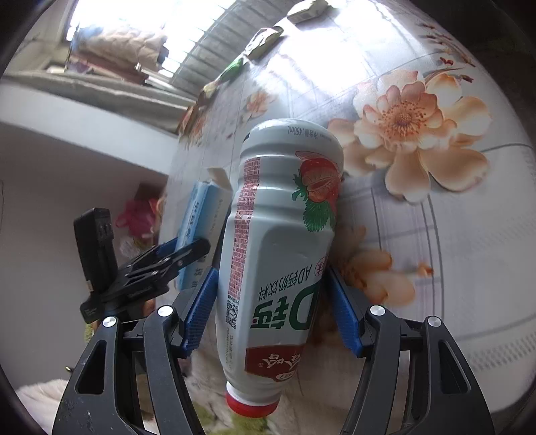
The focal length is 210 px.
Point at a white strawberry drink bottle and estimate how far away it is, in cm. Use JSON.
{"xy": [278, 254], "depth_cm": 9.0}
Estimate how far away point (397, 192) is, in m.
0.106
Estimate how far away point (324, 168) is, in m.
0.095
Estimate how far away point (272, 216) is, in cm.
8.9
